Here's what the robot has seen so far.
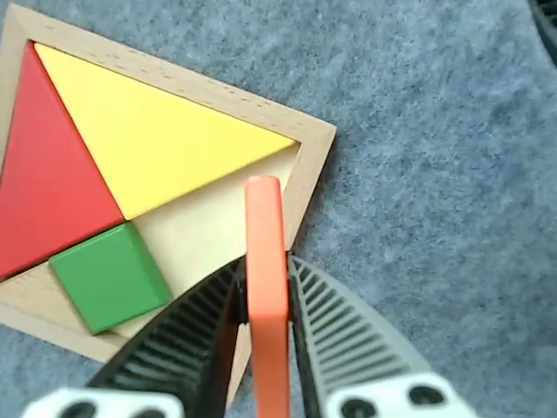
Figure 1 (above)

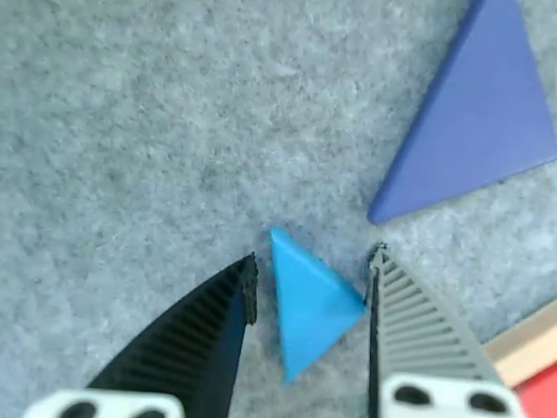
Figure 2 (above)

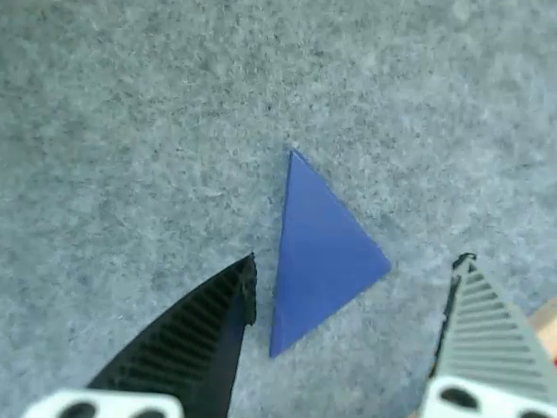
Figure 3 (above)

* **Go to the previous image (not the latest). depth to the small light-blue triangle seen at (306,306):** 0.117m
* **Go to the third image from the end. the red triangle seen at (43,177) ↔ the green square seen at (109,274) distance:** 0.043m
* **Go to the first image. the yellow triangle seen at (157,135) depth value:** 0.150m
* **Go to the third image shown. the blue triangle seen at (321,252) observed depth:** 0.137m
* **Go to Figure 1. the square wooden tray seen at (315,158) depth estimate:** 0.148m
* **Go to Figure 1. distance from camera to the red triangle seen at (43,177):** 0.159m
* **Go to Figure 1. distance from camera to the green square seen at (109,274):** 0.165m
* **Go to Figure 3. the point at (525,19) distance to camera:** 0.127m
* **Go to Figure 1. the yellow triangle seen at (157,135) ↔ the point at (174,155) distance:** 0.009m
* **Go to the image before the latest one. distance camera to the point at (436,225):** 0.117m
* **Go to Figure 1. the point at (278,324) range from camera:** 0.107m
